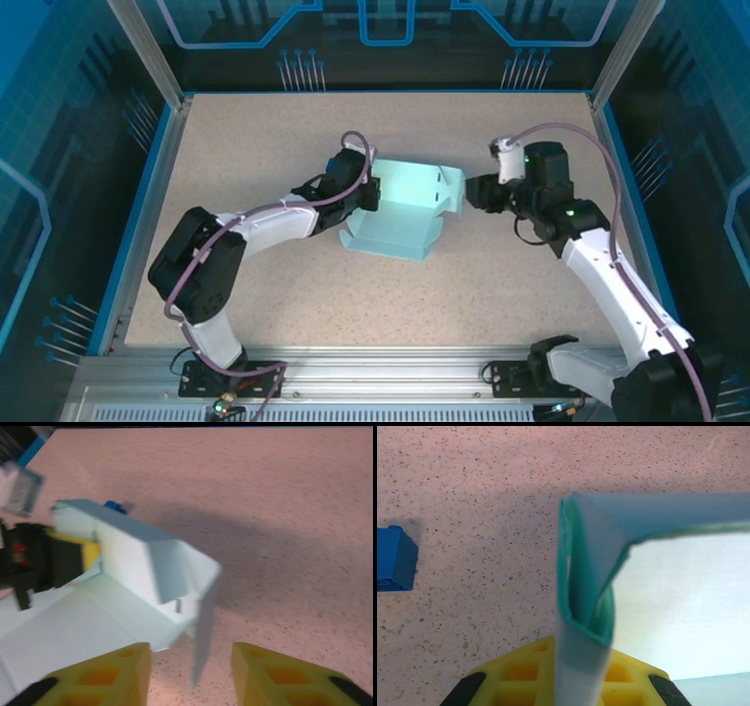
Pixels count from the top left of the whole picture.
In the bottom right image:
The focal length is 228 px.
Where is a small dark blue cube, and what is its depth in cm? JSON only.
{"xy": [394, 566], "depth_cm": 15.4}
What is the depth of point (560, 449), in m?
0.264
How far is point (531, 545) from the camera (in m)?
0.211
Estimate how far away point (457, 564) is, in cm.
19.3
